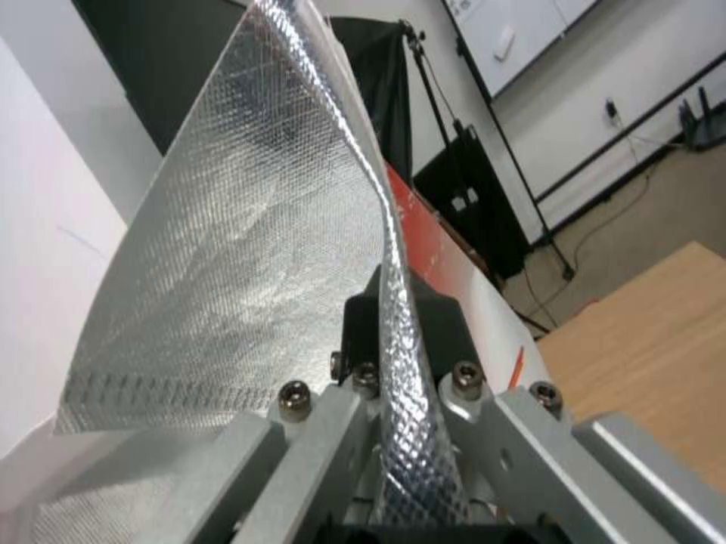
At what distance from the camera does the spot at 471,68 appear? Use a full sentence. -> The picture puts the spot at 471,68 at a depth of 215.6 centimetres.
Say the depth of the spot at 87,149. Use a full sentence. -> The estimated depth of the spot at 87,149 from the camera is 81.3 centimetres.
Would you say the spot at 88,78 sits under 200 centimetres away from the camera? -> Yes
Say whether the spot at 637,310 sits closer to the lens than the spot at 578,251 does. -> Yes
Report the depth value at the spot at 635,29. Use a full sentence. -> The camera is separated from the spot at 635,29 by 221.8 centimetres.
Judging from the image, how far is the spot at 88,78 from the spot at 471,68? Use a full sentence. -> A straight line from the spot at 88,78 to the spot at 471,68 would be 190.7 centimetres long.
